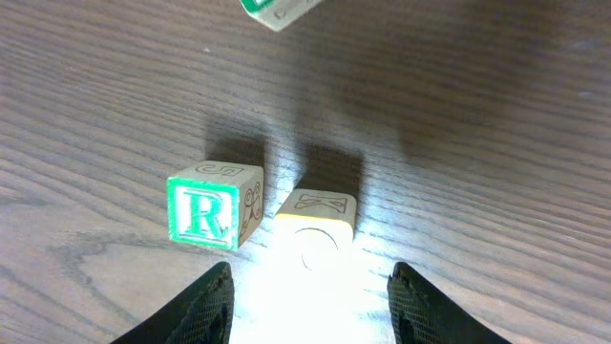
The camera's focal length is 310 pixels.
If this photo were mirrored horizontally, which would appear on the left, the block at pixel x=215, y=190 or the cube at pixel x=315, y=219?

The cube

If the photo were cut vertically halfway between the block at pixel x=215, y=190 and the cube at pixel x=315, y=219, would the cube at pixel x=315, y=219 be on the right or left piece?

Right

